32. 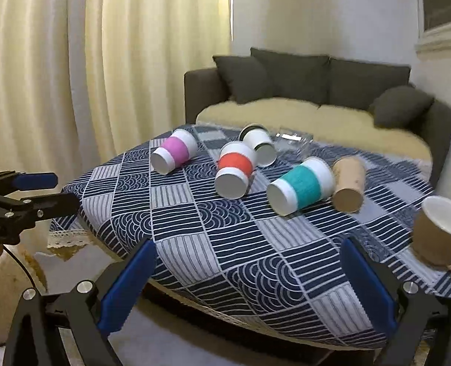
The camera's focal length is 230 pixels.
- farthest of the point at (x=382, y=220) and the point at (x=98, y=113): the point at (x=98, y=113)
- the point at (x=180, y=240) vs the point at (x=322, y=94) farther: the point at (x=322, y=94)
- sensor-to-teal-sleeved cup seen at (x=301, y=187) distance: 31.5cm
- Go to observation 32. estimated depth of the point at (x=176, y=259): 28.2cm
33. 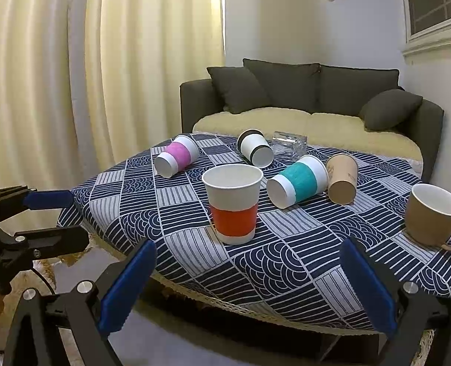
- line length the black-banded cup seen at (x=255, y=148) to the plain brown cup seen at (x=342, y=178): 21.3cm
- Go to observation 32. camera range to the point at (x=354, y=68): 107.9cm
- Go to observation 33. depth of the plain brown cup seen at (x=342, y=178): 34.5cm
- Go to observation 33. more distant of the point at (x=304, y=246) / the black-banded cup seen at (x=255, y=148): the black-banded cup seen at (x=255, y=148)
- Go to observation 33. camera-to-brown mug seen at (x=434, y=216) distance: 20.6cm
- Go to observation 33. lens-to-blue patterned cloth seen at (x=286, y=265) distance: 25.3cm
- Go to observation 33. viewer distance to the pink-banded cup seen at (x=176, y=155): 48.4cm
